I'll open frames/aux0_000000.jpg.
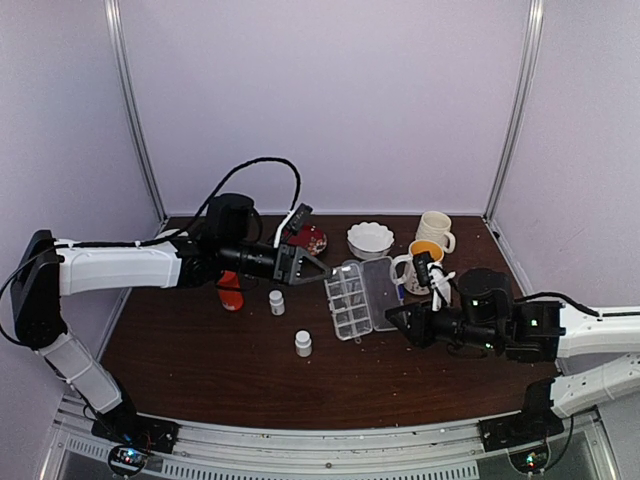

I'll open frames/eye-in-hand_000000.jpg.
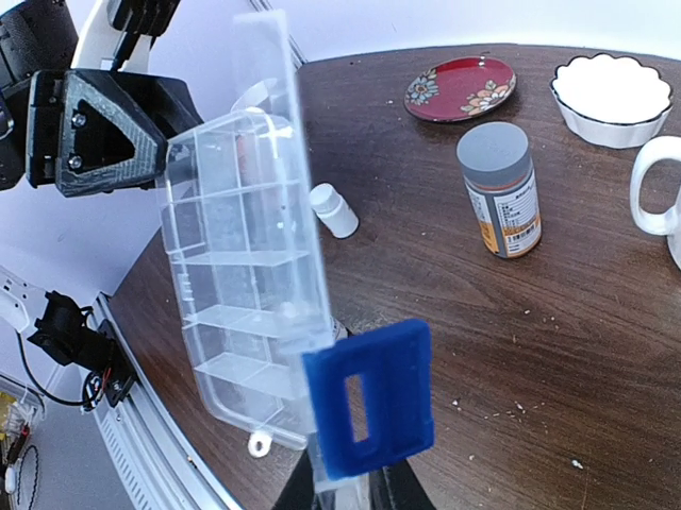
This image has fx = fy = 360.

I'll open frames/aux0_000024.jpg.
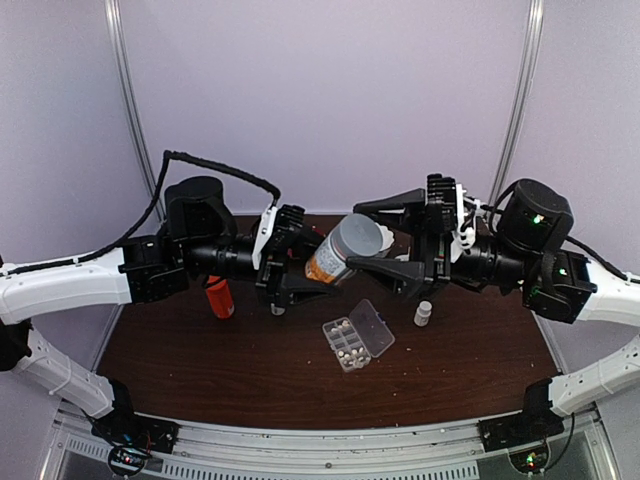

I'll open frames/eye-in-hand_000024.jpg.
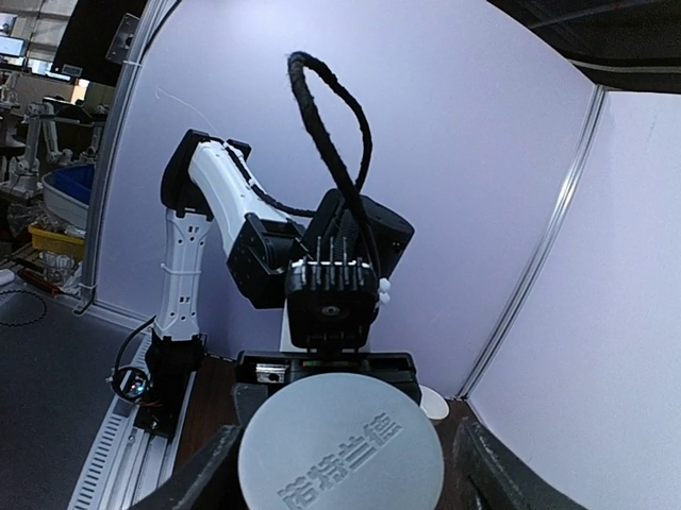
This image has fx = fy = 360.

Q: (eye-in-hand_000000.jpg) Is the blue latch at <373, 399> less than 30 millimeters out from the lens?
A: no
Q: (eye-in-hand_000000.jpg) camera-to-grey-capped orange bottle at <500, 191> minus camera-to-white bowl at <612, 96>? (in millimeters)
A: -85 millimeters
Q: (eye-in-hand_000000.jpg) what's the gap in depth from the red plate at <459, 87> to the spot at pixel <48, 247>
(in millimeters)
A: 95 millimeters
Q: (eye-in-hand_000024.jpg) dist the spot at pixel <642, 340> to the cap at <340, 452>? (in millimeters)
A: 739 millimeters
